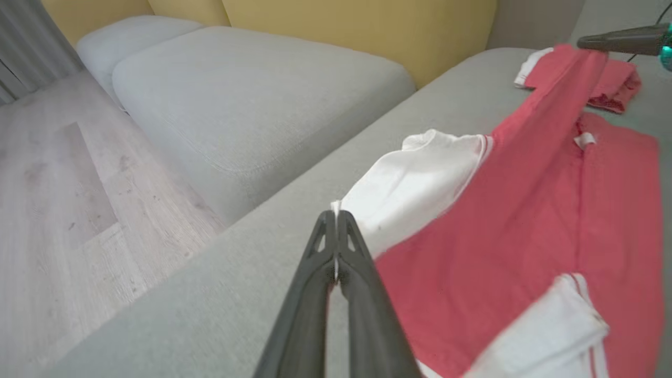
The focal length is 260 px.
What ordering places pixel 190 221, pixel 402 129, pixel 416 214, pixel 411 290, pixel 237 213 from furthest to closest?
pixel 190 221
pixel 237 213
pixel 402 129
pixel 411 290
pixel 416 214

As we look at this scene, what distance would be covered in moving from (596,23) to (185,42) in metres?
1.364

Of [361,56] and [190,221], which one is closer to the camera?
[361,56]

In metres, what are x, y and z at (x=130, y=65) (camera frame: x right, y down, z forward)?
(-0.764, -0.505, 0.918)

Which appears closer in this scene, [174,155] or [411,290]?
[411,290]

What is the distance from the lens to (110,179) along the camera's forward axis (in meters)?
1.084

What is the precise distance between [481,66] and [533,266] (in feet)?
1.561

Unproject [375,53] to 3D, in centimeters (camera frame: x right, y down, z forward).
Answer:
(11.9, -43.8, 75.2)

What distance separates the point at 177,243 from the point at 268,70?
59.5 centimetres

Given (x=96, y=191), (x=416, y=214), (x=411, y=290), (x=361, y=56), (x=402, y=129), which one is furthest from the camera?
(x=96, y=191)

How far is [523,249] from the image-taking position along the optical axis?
0.776 ft

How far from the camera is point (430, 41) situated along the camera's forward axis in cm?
64.0

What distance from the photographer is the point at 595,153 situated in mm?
285

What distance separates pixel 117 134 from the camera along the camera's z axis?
53.14 inches

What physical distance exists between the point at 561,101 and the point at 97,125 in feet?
6.775

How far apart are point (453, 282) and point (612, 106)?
1.303ft

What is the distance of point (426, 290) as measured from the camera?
0.753 ft

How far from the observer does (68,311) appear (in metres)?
0.693

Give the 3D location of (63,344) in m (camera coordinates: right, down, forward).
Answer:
(-0.718, 0.382, 0.627)

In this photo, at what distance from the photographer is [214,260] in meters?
0.303

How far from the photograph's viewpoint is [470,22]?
64.7 centimetres

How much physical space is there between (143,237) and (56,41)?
2.821 metres
